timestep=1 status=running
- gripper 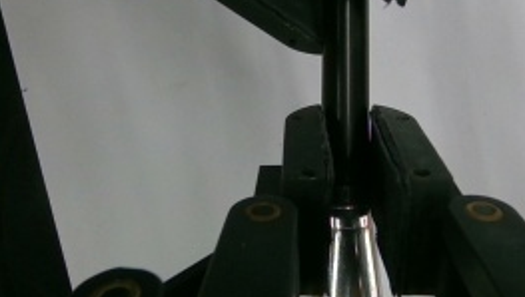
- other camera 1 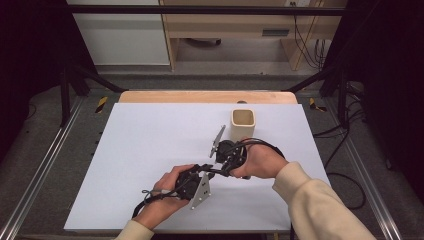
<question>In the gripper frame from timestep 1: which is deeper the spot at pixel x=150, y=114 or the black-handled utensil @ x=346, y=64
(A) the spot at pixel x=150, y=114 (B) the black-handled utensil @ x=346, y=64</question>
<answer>A</answer>
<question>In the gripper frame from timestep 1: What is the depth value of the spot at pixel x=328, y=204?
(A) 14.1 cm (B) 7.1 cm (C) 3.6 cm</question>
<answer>B</answer>
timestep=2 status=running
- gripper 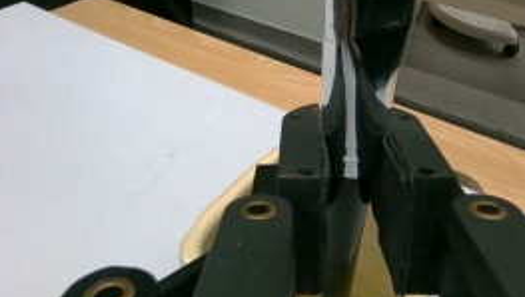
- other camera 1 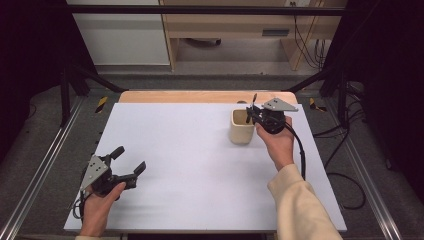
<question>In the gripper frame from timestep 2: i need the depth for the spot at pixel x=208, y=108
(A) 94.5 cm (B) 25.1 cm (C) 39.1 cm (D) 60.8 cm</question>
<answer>C</answer>
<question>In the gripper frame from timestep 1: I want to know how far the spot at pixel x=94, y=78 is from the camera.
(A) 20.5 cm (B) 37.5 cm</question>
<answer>A</answer>
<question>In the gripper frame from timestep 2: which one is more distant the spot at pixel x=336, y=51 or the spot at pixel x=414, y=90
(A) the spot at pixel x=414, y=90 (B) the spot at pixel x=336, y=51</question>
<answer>A</answer>
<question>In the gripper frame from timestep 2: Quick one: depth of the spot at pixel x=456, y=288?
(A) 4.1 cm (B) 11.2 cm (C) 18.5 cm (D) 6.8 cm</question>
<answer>D</answer>
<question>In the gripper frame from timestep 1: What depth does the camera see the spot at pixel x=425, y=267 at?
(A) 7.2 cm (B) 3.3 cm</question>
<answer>A</answer>
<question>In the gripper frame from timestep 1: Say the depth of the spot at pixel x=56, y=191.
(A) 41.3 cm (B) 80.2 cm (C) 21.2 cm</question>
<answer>C</answer>
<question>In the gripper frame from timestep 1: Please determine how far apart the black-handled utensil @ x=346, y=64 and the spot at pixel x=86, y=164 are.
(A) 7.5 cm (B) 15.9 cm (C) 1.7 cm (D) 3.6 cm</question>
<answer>B</answer>
